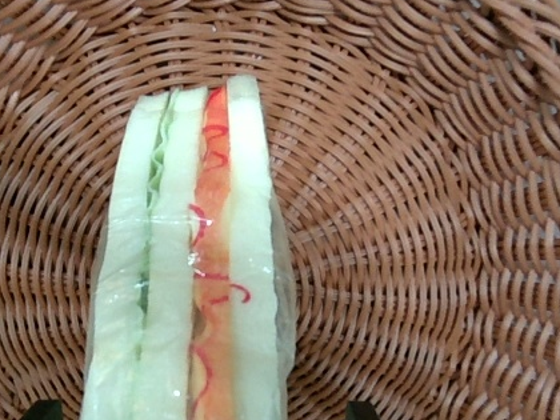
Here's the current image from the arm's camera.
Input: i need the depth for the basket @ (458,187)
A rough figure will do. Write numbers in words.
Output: twenty-two centimetres
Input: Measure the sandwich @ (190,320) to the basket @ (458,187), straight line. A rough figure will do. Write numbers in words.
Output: fourteen centimetres
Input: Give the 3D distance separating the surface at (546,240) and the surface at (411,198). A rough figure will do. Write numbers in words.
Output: five centimetres
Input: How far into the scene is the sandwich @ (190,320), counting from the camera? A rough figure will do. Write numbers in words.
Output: thirteen centimetres
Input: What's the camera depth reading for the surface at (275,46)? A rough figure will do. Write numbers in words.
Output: twenty-one centimetres
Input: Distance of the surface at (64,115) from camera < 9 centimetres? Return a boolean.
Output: false
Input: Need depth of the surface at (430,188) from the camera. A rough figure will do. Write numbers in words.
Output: twenty-one centimetres
